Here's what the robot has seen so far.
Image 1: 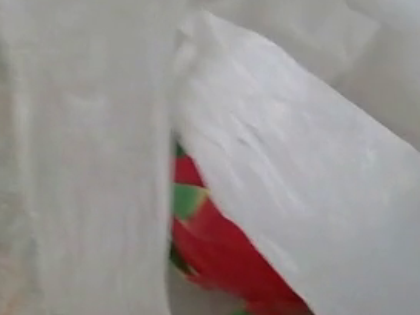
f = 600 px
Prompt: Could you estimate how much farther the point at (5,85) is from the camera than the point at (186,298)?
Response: By about 14.5cm.

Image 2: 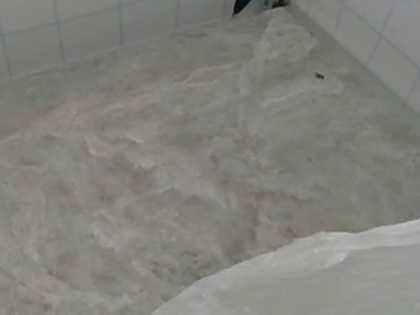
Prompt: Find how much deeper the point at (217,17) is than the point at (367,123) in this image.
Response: About 19.5cm.

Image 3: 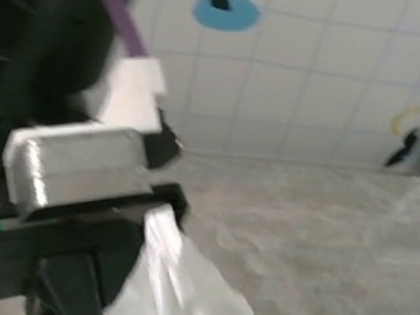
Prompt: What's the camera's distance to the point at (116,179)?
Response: 20.0cm from the camera.

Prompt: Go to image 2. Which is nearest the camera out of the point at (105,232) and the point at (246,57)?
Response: Should be the point at (105,232).

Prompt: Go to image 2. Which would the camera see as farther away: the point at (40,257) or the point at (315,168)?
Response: It's the point at (315,168).

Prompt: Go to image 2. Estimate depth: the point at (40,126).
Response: It's about 65.1cm away.

